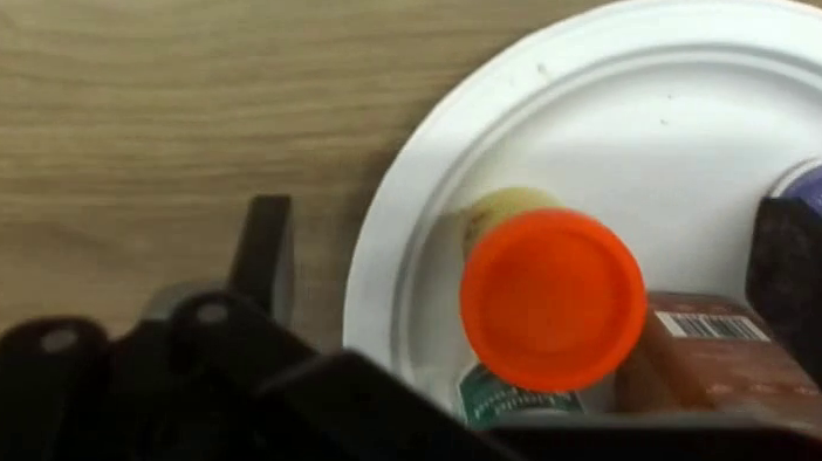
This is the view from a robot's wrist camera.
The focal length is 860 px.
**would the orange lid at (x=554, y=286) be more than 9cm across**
No.

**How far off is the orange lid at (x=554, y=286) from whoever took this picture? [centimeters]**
The orange lid at (x=554, y=286) has a depth from the camera of 23.6cm.

